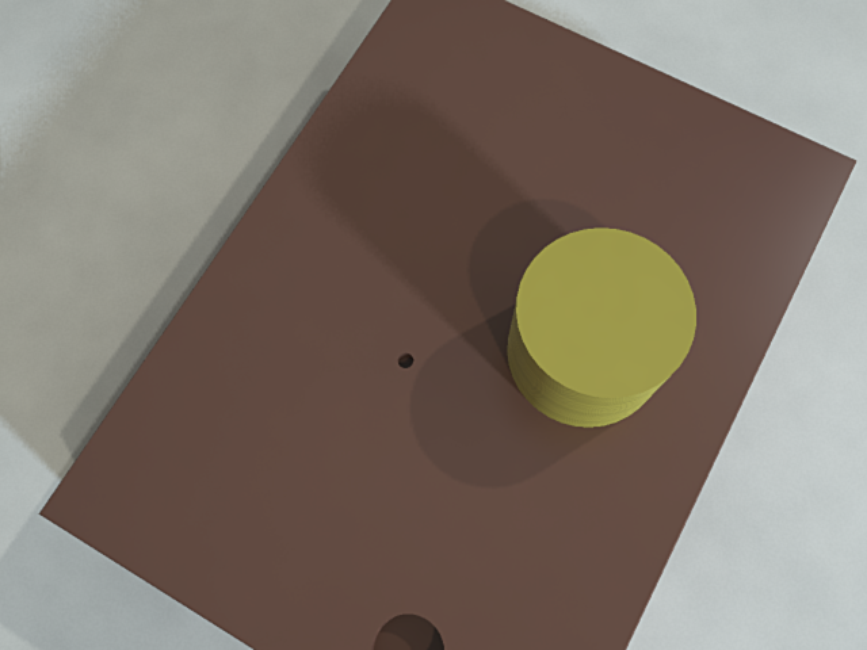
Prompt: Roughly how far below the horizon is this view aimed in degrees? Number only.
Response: 72

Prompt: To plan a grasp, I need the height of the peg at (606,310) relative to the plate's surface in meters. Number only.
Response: 0.04

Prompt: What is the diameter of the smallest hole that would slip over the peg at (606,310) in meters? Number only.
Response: 0.05

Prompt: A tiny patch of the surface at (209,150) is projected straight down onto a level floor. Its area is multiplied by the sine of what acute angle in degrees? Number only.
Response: 90

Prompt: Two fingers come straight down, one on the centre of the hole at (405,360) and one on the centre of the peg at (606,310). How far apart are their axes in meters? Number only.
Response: 0.05

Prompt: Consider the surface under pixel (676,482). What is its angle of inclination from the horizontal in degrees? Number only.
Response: 0

